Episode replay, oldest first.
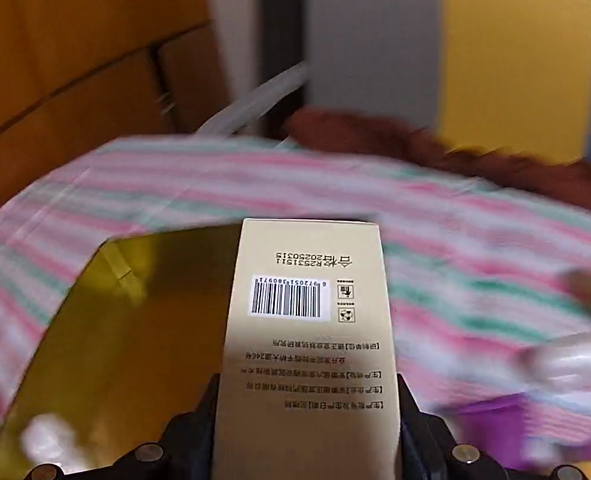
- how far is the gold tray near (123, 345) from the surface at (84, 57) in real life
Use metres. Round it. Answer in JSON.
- {"value_m": 0.85}
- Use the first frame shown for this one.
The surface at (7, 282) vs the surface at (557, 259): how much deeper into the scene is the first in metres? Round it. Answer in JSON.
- {"value_m": 0.15}
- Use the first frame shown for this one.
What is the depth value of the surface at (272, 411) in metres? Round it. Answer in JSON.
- {"value_m": 0.08}
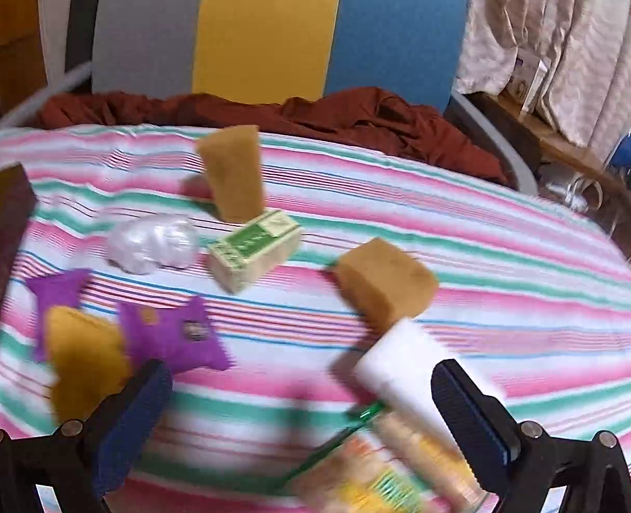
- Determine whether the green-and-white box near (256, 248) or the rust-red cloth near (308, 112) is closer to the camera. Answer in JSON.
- {"value": "green-and-white box"}
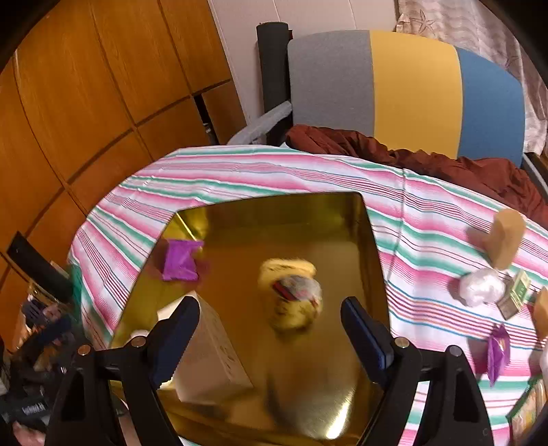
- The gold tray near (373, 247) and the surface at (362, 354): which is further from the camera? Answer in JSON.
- {"value": "gold tray near (373, 247)"}
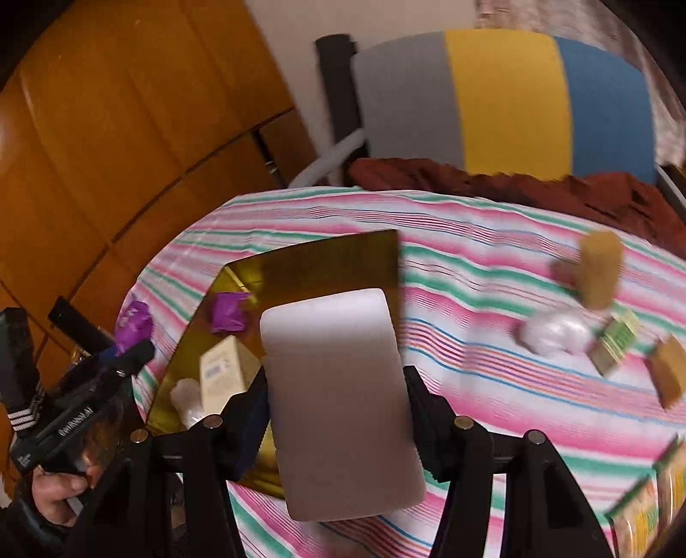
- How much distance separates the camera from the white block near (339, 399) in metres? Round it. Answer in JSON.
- {"value_m": 0.10}
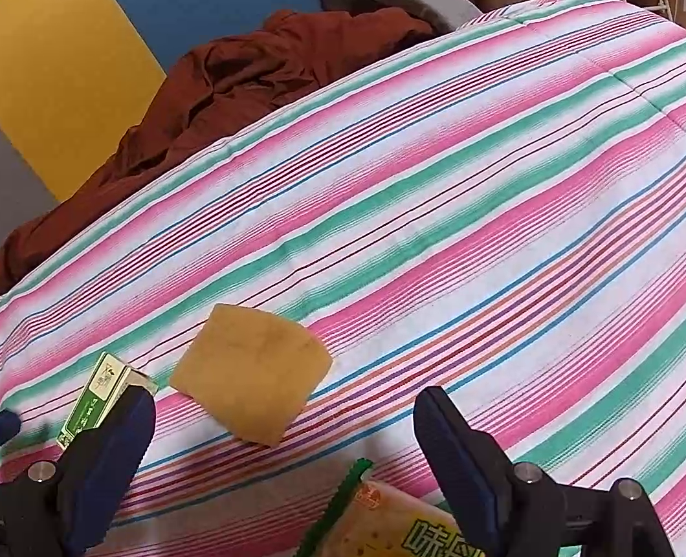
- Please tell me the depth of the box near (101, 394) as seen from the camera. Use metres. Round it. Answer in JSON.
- {"value_m": 0.19}
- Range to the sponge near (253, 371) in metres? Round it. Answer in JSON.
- {"value_m": 0.18}
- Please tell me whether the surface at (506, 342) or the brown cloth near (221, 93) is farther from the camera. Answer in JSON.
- {"value": "brown cloth near (221, 93)"}
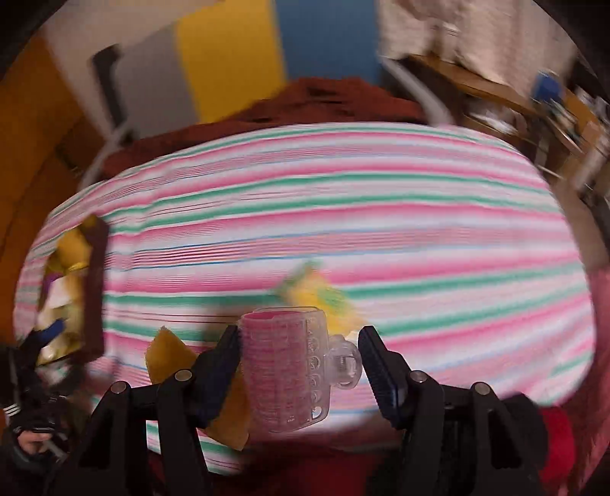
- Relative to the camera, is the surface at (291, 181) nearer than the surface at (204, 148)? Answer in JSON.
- {"value": true}
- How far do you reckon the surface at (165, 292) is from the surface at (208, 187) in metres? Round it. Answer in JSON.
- {"value_m": 0.18}
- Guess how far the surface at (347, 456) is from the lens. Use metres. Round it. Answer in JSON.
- {"value_m": 0.18}
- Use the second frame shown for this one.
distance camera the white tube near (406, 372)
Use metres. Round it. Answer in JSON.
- {"value_m": 0.17}
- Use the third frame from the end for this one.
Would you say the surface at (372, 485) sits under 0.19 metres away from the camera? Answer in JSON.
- {"value": true}
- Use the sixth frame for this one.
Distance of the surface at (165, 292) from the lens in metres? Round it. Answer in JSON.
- {"value_m": 0.29}
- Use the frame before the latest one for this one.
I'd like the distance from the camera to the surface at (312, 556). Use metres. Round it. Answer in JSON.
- {"value_m": 0.14}
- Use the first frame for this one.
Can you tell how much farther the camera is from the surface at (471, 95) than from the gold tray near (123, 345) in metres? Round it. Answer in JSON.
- {"value_m": 0.47}
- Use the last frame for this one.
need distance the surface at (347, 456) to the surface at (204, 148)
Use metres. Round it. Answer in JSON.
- {"value_m": 0.56}
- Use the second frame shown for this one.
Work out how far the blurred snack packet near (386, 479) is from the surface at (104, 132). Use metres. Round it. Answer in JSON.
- {"value_m": 0.51}
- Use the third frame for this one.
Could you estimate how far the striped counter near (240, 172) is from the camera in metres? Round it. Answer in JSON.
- {"value_m": 0.46}
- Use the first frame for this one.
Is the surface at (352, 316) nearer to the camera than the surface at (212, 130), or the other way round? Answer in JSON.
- {"value": "surface at (352, 316)"}
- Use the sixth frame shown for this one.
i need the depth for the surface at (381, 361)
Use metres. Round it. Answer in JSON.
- {"value_m": 0.08}
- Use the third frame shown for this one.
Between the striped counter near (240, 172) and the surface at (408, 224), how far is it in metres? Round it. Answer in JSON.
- {"value_m": 0.36}
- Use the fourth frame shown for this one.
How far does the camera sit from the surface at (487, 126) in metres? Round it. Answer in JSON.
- {"value_m": 0.59}
